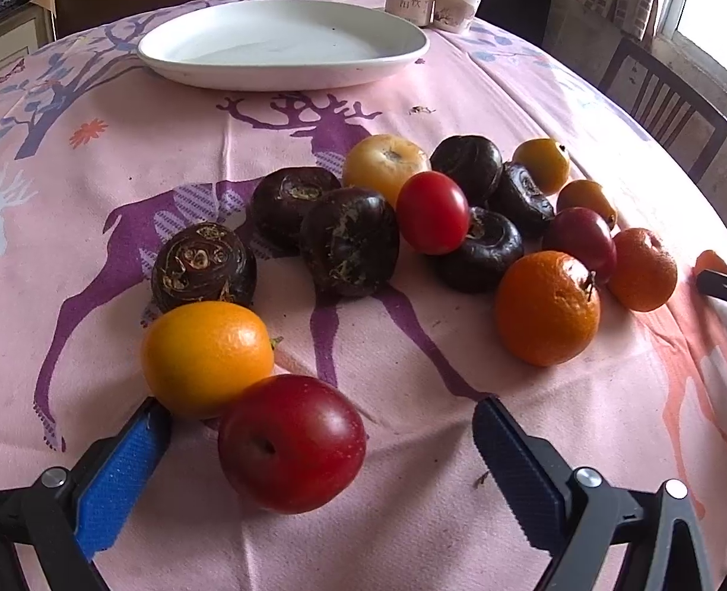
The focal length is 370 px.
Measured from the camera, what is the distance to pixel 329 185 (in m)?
0.15

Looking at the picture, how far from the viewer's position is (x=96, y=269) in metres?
0.13

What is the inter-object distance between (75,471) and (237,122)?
0.21 metres

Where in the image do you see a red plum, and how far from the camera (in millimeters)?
(292, 443), 78 millimeters

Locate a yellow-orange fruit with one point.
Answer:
(206, 357)

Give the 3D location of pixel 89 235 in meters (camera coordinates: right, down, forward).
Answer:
(-0.134, -0.030, 0.142)

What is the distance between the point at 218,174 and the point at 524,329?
16.3 cm

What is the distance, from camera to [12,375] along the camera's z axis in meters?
0.10

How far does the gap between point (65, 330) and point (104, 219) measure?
0.210ft

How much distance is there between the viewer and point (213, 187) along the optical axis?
6.66 inches

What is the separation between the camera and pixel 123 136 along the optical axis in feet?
0.61

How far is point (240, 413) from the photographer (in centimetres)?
8.1

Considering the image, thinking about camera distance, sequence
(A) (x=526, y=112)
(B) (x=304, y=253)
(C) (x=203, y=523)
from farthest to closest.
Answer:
(A) (x=526, y=112)
(B) (x=304, y=253)
(C) (x=203, y=523)

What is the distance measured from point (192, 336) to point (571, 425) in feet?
0.46

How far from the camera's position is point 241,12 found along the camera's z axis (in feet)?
0.99

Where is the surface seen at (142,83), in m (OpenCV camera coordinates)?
(-0.181, -0.182, 0.228)

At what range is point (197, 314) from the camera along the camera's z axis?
9.6 centimetres

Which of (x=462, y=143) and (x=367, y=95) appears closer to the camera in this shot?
(x=462, y=143)

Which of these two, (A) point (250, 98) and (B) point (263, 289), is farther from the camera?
(A) point (250, 98)
